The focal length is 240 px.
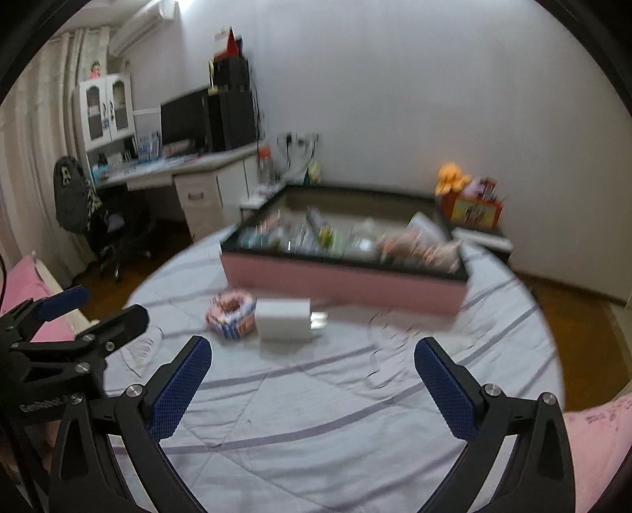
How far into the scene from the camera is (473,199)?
98.5 cm

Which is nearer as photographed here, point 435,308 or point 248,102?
point 435,308

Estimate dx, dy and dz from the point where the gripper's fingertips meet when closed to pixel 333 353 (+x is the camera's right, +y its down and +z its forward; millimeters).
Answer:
(19, 38, 81)

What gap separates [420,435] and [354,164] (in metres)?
1.385

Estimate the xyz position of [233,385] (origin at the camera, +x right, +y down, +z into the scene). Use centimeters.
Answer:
(-6.6, 9.8, 18.3)

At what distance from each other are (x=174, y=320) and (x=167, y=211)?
2281 millimetres

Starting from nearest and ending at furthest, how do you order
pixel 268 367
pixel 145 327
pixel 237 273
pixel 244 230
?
pixel 145 327 → pixel 268 367 → pixel 237 273 → pixel 244 230

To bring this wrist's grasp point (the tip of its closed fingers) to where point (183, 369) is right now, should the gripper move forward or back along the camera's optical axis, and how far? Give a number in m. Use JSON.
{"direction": "back", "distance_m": 0.049}

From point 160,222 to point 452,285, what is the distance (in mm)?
2621

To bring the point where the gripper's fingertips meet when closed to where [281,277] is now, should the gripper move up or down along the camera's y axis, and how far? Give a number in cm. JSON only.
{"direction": "up", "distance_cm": 2.9}

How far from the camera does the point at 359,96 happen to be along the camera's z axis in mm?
1051

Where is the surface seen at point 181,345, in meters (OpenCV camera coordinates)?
(-0.132, 0.076, 0.215)

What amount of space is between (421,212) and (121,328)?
438mm

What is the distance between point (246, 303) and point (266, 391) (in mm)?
91

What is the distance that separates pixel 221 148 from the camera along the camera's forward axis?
1132 mm

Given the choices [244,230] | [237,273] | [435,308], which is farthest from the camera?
[244,230]

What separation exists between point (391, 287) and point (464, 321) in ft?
0.315

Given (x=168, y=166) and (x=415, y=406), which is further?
(x=168, y=166)

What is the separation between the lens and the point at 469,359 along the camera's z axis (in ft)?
0.605

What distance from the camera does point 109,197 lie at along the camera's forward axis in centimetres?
137.0

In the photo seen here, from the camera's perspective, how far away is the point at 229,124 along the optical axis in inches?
41.84

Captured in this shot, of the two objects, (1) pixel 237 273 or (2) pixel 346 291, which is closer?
(2) pixel 346 291

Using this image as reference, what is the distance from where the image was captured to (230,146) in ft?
3.700

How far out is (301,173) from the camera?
142.2cm

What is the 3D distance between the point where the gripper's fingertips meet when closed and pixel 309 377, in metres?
0.081

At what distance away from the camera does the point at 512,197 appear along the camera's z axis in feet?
3.402

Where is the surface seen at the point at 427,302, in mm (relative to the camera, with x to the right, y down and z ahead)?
(122, 34, 232)
